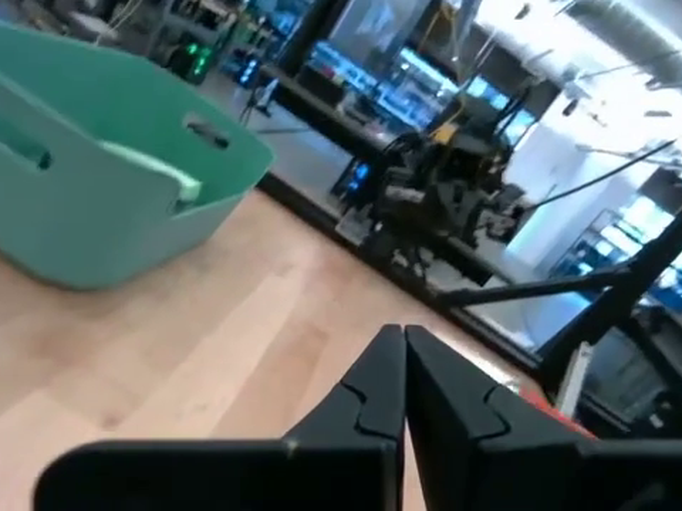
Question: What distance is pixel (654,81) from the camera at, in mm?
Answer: 4354 mm

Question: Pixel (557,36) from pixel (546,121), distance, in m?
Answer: 0.817 m

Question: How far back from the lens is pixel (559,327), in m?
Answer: 0.806 m

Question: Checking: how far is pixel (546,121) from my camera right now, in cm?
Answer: 469.6 cm

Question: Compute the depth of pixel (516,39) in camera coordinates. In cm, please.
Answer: 458.4 cm

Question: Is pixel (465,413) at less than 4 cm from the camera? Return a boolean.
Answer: false

